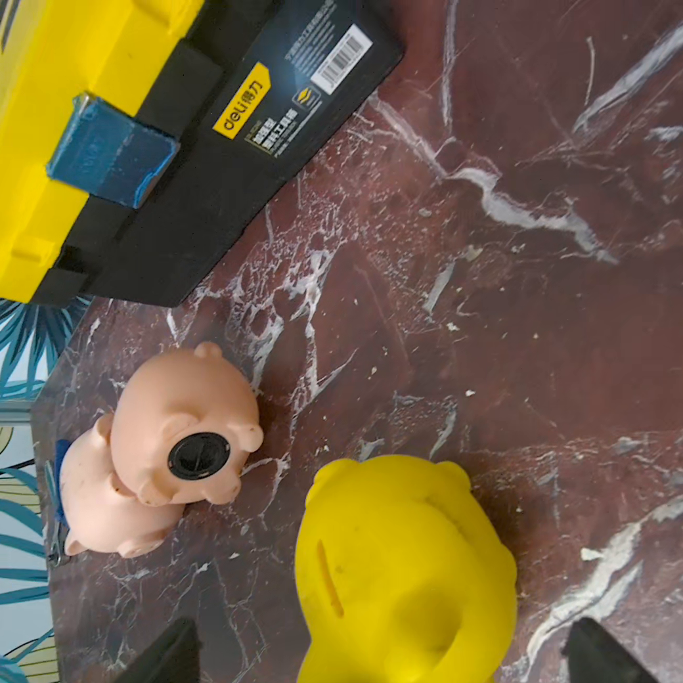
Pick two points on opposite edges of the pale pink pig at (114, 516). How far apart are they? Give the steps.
True size ≈ 10.6 cm
Edge pixels: (66, 454), (143, 553)
Size in the image = √((143 - 66)² + (553 - 454)²) = 125 px
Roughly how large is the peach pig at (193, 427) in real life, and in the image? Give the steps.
True size ≈ 10.7 cm
Edge pixels: (110, 445), (258, 413)
Size in the image = √((258 - 110)² + (445 - 413)²) = 151 px
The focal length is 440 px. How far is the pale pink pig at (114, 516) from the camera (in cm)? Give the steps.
Depth = focal length · true size / size in the image = 440 · 10.6 / 125 = 37.3 cm
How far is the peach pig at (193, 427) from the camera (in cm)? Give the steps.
Depth = focal length · true size / size in the image = 440 · 10.7 / 151 = 31.2 cm
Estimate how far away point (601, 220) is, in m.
0.229
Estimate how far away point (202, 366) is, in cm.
33.4
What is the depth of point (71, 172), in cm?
28.5
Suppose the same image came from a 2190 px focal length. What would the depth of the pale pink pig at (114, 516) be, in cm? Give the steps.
Depth = focal length · true size / size in the image = 2190 · 10.6 / 125 = 185.7 cm
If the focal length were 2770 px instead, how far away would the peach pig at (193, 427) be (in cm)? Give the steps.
Depth = focal length · true size / size in the image = 2770 · 10.7 / 151 = 196.3 cm
